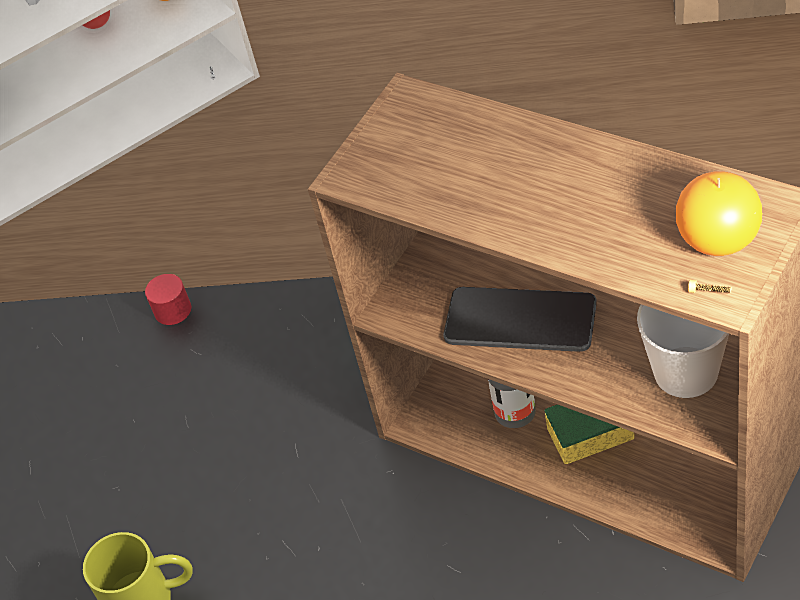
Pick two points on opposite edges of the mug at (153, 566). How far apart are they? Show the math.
True size ≈ 11.9 cm
Edge pixels: (83, 566), (191, 566)
Size in pixels = 191 − 83 = 108 px
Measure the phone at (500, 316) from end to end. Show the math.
True size ≈ 15.5 cm
Edge pixels: (448, 314), (593, 322)
Size in pixels = √((593 − 448)² + (322 − 314)²) = 145 px
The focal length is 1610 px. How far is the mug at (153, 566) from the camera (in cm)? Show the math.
Distance = focal length × true size / size in pixels = 1610 × 11.9 / 108 = 177.4 cm
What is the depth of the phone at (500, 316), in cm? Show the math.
Distance = focal length × true size / size in pixels = 1610 × 15.5 / 145 = 172.1 cm
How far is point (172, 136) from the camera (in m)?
3.437
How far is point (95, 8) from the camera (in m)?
3.169
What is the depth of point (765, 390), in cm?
152.9
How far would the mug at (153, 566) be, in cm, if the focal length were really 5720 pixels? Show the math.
Distance = focal length × true size / size in pixels = 5720 × 11.9 / 108 = 630.3 cm
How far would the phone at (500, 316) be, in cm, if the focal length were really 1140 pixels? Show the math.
Distance = focal length × true size / size in pixels = 1140 × 15.5 / 145 = 121.9 cm
